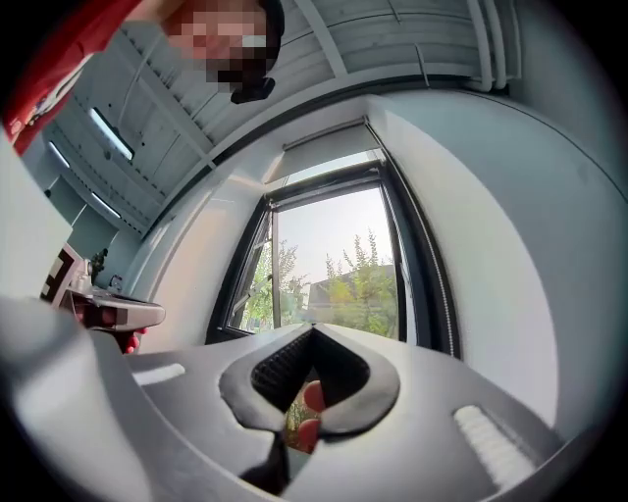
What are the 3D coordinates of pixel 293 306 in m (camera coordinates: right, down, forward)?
(-0.107, 0.306, 0.803)

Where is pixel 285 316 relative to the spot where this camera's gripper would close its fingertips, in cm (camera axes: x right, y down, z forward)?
(-15.4, 31.9, 70.8)

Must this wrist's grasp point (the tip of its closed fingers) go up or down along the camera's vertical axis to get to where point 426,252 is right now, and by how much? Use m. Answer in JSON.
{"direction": "up", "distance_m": 0.051}

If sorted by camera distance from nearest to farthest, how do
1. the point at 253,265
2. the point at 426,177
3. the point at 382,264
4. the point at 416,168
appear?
the point at 426,177 < the point at 416,168 < the point at 382,264 < the point at 253,265

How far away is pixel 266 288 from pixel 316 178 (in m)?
0.67

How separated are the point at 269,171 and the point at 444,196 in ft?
3.51

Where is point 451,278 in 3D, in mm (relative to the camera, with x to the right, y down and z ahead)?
(287, 57, 242)

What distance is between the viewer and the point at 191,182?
6.104 ft

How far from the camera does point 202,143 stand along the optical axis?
1380mm

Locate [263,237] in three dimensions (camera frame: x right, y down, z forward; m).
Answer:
(-0.288, -0.081, 0.843)

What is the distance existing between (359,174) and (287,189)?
41.9 centimetres

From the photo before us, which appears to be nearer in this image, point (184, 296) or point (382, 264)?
point (184, 296)

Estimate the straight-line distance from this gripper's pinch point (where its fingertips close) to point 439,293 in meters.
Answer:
0.33

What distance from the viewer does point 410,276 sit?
1.140ft

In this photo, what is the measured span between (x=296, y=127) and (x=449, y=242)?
1.41m

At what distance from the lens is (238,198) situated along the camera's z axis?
0.71 meters

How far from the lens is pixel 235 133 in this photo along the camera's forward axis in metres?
1.23

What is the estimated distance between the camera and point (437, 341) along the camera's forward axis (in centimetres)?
23.3

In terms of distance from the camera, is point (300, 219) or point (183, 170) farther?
point (183, 170)

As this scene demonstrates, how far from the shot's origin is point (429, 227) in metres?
0.34

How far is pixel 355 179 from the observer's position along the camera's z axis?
0.70 meters

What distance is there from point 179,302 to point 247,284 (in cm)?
33.8

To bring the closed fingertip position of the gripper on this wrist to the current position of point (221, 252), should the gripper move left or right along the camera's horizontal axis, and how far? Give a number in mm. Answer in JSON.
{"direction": "left", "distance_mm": 391}

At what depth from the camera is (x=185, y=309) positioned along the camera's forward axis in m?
0.41

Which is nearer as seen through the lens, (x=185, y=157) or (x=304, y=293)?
(x=304, y=293)

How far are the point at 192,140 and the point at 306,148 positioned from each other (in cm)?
149.3

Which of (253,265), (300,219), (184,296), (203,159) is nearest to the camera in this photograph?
(184,296)
